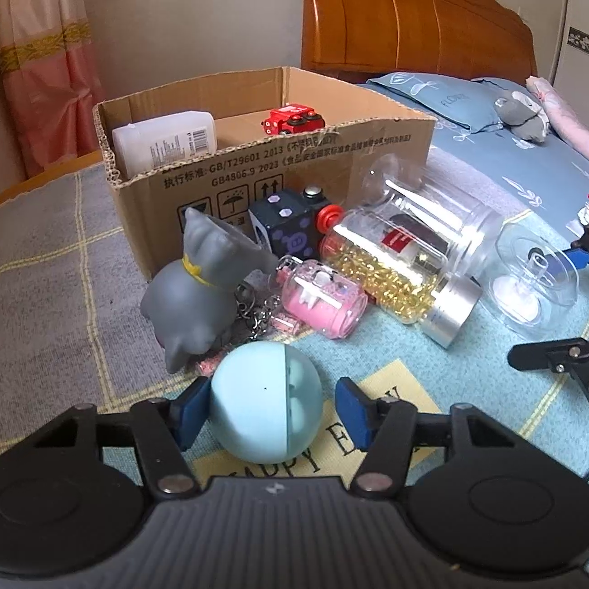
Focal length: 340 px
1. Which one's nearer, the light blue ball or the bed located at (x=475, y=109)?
the light blue ball
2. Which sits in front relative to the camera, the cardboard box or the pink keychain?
the pink keychain
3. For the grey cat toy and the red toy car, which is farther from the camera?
the red toy car
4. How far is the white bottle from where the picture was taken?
approx. 24.4 cm
